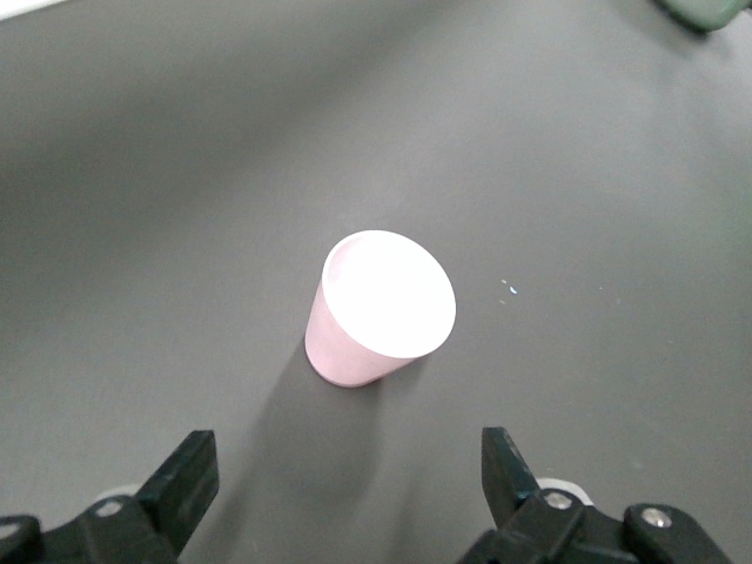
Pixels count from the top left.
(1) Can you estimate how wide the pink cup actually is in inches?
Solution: 3.5 inches
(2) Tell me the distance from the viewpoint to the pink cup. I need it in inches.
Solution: 9.8 inches
